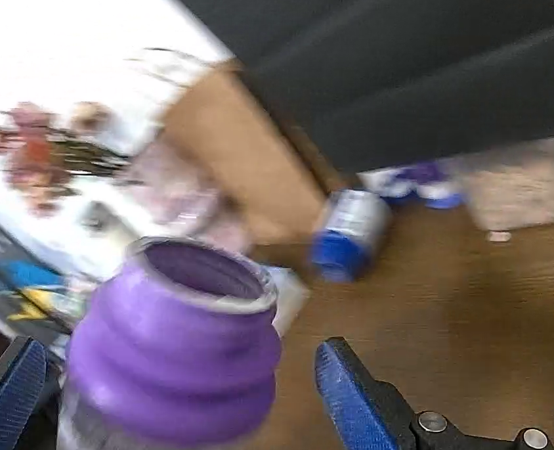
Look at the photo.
How far away does the spot at 144,28 sit from the point where this was shot? Answer in cm.
Answer:
47.1
How far away does the spot at 336,202 sit from the point where this was shot? Answer in cm.
Answer:
47.3
How far away does the spot at 4,291 sit from the point where this was shot? Answer in cm.
Answer:
230.7
How far away does the spot at 434,28 sit from the point where this was shot? Answer in cm.
Answer:
20.8
How far away does the spot at 502,45 sit from the point where this was shot? Answer in cm.
Answer:
18.9
How far away does the spot at 245,180 sit from the point where this was shot? Answer in cm.
Answer:
54.8
How much distance separates the camera from the spot at 278,196? Answer in cm.
Answer:
52.7
How far is it from the spot at 278,196 over to the spot at 144,28? Answer in cm.
Answer:
28.7
